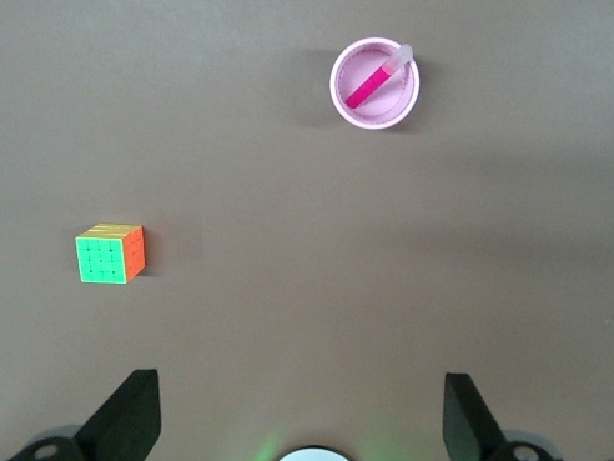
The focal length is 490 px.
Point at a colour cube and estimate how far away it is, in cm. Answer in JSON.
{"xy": [110, 250], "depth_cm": 58.8}
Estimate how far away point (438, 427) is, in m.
0.704
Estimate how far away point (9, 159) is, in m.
0.625
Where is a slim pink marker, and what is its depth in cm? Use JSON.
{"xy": [404, 54], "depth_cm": 46.6}
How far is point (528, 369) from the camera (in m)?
0.671
